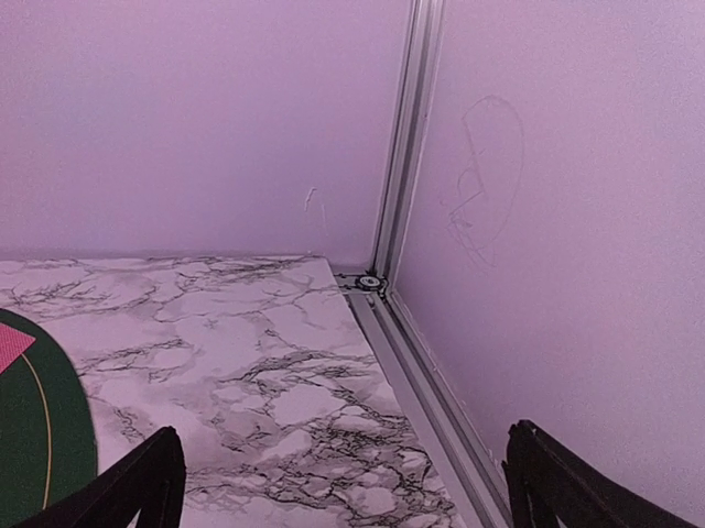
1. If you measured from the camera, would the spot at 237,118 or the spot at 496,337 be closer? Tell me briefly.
I'd say the spot at 496,337.
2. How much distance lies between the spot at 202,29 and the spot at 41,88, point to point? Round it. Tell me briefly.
The distance is about 21 cm.
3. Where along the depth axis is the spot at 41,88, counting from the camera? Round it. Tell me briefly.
32 cm.
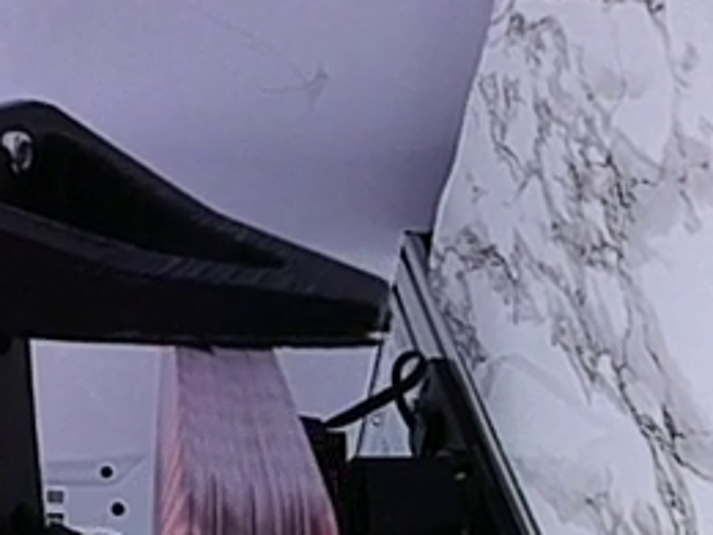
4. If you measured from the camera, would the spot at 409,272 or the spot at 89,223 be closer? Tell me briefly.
I'd say the spot at 89,223.
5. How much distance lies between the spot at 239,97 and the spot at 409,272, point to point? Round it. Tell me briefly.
The distance is about 17 cm.
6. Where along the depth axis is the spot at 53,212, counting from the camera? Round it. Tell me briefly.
15 cm.
